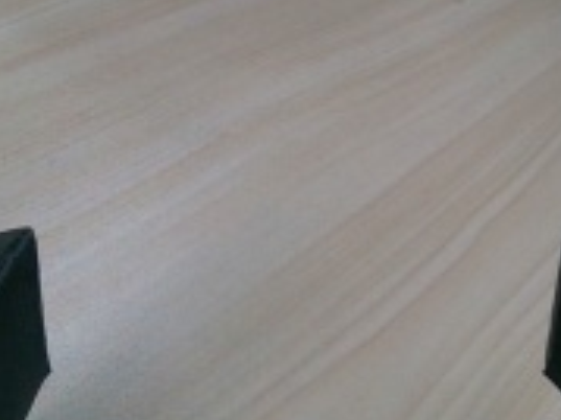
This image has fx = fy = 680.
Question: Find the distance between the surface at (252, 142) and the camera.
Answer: 18.6 centimetres or so.

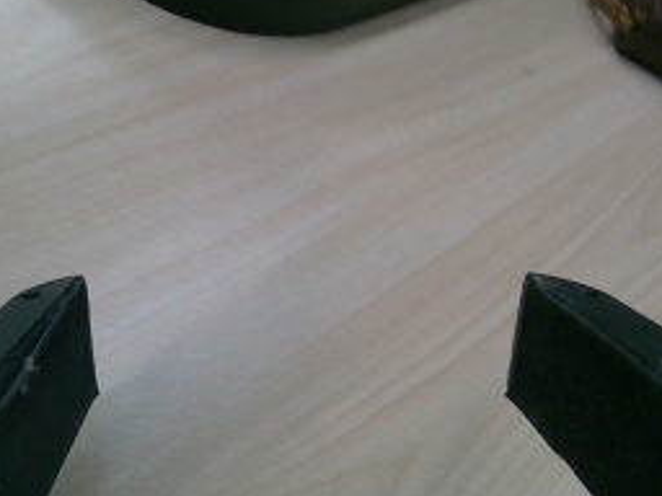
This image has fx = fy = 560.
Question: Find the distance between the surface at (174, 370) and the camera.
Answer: 13.0 centimetres or so.

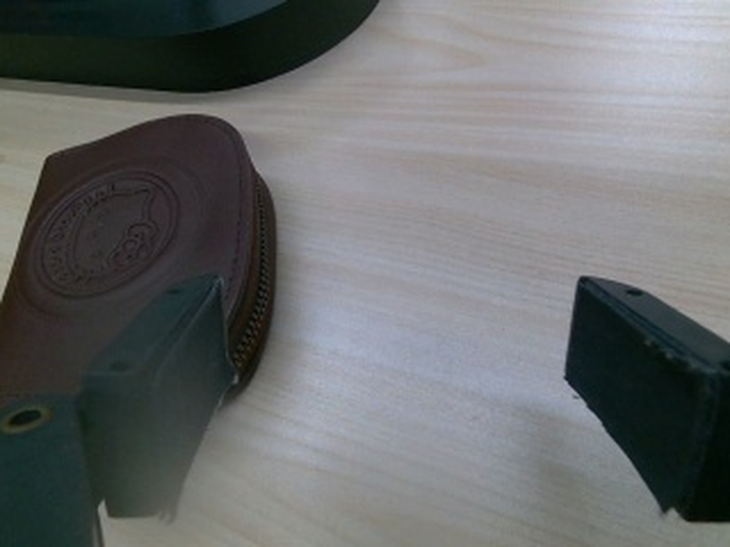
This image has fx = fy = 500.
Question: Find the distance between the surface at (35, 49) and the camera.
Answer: 22.7 centimetres or so.

